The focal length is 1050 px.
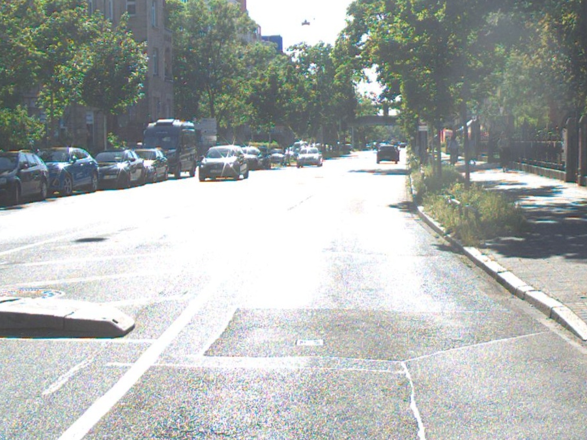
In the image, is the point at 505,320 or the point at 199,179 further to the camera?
the point at 199,179

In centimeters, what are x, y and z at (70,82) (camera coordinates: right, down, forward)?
(-859, -508, 4075)

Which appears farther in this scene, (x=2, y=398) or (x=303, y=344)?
(x=303, y=344)

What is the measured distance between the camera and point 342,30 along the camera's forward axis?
70995 millimetres

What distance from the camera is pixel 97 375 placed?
718 cm

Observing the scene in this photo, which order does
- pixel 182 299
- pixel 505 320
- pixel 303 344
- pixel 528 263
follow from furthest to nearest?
pixel 528 263
pixel 182 299
pixel 505 320
pixel 303 344

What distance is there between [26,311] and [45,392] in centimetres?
245

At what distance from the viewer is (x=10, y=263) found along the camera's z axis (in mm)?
13619

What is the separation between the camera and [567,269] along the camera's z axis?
12344mm

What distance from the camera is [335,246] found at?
16404mm

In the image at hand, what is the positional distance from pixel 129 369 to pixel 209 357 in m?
0.88

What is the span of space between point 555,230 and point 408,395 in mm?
10709

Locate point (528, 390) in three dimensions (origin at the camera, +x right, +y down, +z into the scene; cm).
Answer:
(152, 106, 686)

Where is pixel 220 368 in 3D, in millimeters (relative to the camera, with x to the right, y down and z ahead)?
(-499, 976, 7368)

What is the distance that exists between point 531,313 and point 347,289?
7.07 ft

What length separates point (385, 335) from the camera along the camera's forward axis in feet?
28.9

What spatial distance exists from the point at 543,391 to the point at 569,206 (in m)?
16.0

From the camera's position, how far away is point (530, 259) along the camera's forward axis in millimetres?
13598

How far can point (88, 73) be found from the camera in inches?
1884

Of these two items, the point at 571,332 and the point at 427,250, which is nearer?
the point at 571,332

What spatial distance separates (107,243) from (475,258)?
561 centimetres

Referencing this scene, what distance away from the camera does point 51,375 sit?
7194mm

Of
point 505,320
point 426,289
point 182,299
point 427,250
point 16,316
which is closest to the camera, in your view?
point 16,316
